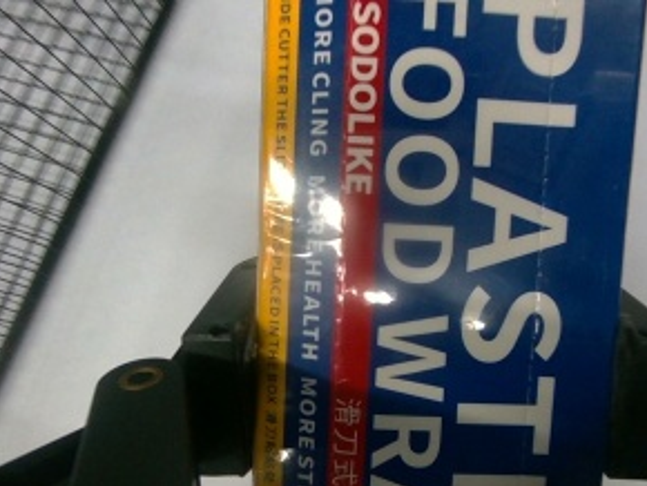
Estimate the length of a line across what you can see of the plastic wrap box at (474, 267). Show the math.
Physical size ≈ 4.6 cm
Opposite edges: (261, 262), (618, 271)
Size in pixels = √((618 − 261)² + (271 − 262)²) = 357 px
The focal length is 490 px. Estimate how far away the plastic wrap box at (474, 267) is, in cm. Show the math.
Depth = focal length × physical size ÷ size in pixels = 490 × 4.6 ÷ 357 = 6.3 cm
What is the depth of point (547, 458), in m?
0.06
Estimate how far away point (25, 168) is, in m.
0.26
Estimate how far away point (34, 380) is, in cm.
23.2
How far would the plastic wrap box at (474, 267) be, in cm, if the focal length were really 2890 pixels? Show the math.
Depth = focal length × physical size ÷ size in pixels = 2890 × 4.6 ÷ 357 = 37.2 cm
